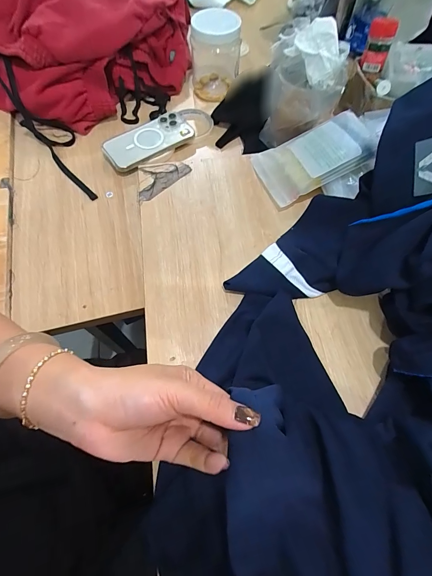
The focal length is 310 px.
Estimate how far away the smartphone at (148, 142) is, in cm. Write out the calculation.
Edge pixels: (109, 161), (188, 122)
True span across the line of sight ≈ 16.2 cm
Span in pixels = √((188 − 109)² + (161 − 122)²) = 88 px
Distance = focal length × true span ÷ span in pixels = 310 × 16.2 ÷ 88 = 57.1 cm
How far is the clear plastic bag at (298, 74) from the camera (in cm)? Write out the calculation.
Edge pixels: (299, 18), (281, 144)
True span across the line of sight ≈ 19.2 cm
Span in pixels = √((299 − 281)² + (144 − 18)²) = 127 px
Distance = focal length × true span ÷ span in pixels = 310 × 19.2 ÷ 127 = 46.9 cm
